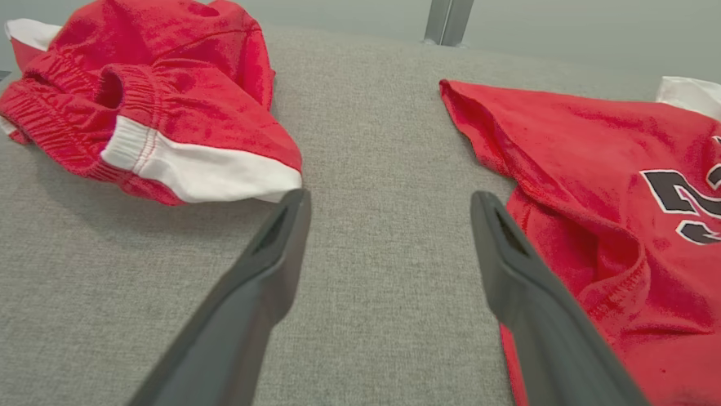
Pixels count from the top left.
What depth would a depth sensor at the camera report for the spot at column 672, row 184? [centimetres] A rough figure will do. Its depth is about 28 centimetres.
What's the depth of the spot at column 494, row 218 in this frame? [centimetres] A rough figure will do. The camera is 9 centimetres from the spot at column 494, row 218.
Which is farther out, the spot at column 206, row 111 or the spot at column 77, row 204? The spot at column 77, row 204 sits farther back.
